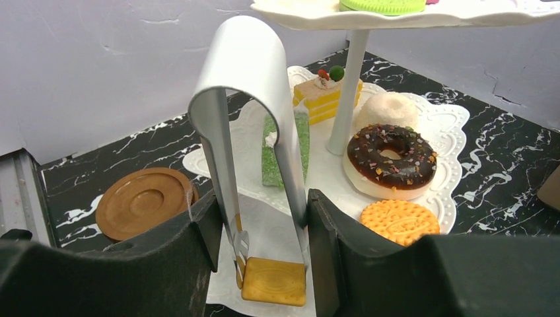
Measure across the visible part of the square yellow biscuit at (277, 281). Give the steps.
Actual span ≈ 3.1 cm
Opposite edges: (243, 278), (304, 285)
Span in pixels = √((304 − 243)² + (285 − 278)²) = 61 px
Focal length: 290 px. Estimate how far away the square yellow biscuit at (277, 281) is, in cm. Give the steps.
Depth = focal length × actual span ÷ span in pixels = 290 × 3.1 ÷ 61 = 14.7 cm
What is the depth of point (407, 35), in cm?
64.3
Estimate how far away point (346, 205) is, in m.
0.211
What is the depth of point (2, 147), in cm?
42.6
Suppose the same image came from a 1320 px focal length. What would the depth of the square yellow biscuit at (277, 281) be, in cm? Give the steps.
Depth = focal length × actual span ÷ span in pixels = 1320 × 3.1 ÷ 61 = 67.1 cm
